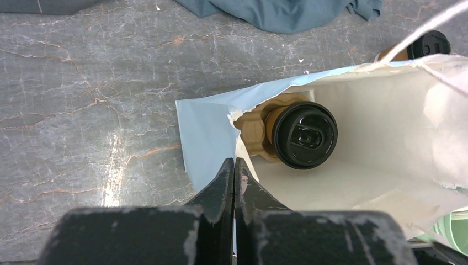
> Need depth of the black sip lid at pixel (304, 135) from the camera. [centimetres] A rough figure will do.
30
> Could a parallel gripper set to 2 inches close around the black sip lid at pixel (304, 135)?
No.
